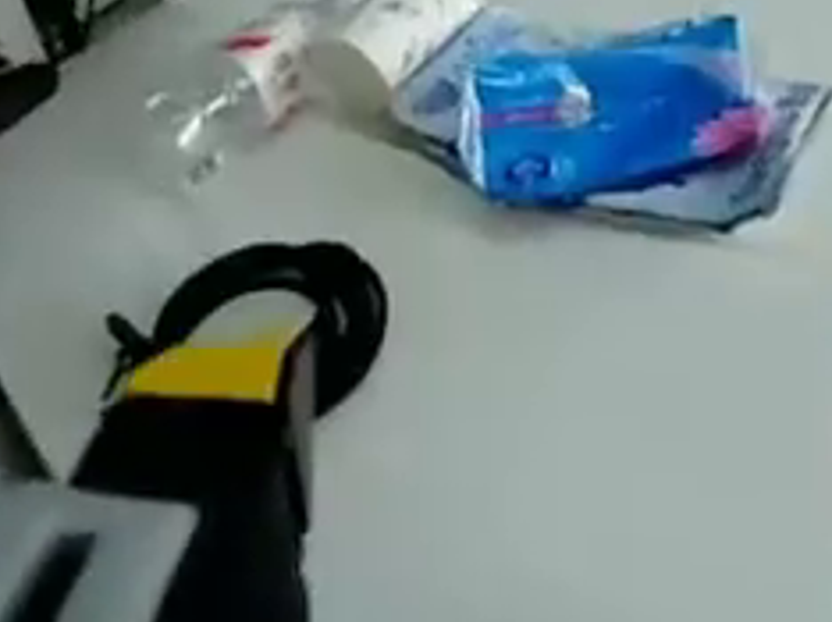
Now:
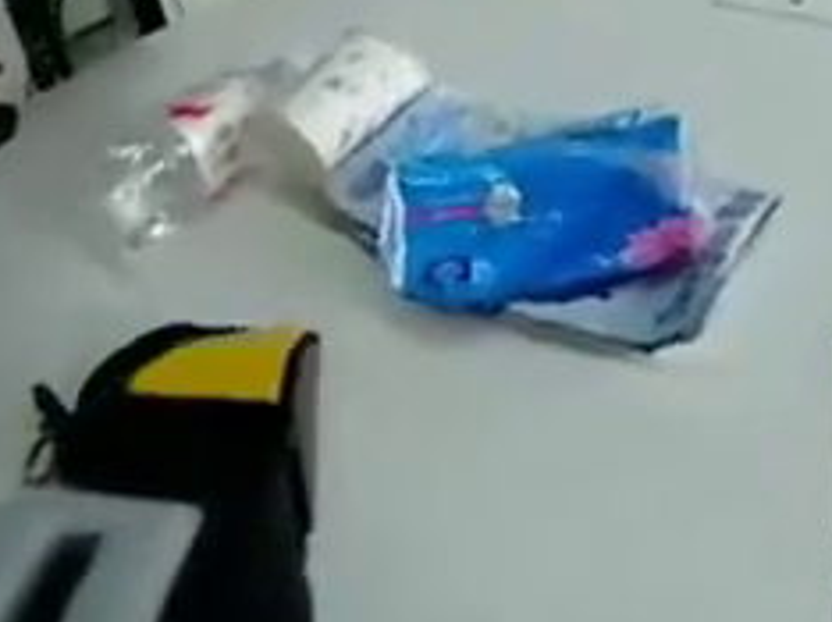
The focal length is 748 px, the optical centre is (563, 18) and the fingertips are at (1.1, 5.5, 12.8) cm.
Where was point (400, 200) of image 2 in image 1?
[476, 103]
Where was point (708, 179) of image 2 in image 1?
[765, 75]
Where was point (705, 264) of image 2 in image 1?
[772, 149]
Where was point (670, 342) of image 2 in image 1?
[748, 219]
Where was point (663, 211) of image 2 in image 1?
[726, 103]
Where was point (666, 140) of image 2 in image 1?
[725, 38]
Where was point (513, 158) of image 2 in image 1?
[580, 63]
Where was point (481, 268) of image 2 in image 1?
[560, 164]
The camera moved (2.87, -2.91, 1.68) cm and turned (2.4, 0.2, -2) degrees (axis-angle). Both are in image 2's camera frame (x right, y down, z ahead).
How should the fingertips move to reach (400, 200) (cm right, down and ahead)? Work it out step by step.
Match in image 1: (476, 103)
Lens distortion: too large to triangulate
Estimated depth ≈ 31.2 cm
Right of the camera ≈ -7.1 cm
Down from the camera ≈ 7.9 cm
Offset = (right, down, depth) - fingertips = (-7.1, 7.9, 31.2) - (1.1, 5.5, 12.8) = (-8.2, 2.4, 18.4) cm
Is that point where the fingertips would close? no
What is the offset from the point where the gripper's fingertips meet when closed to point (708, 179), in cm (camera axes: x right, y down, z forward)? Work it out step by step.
Match in image 1: (765, 75)
Lens distortion: small
With the camera's turn undone = (765, 75) rotated by (-2.4, -0.2, 2) degrees = (760, 114)
Parallax in y = 114 - 179 = -65 px
Pixels from centre = 114 - 18 = 96 px
Depth = (focal length · move down - pixels from centre · move ahead) / parallax = (748 · (-2.91) - 96 · 1.68) / (-65) = (-2176.68 - 161.28) / (-65) = -2337.96 / (-65) = 36.0 cm
Right of the camera ≈ 7.2 cm
Down from the camera ≈ 8.0 cm
Offset = (right, down, depth) - fingertips = (7.2, 8.0, 36.0) - (1.1, 5.5, 12.8) = (6.1, 2.5, 23.2) cm
Is that point where the fingertips would close? no
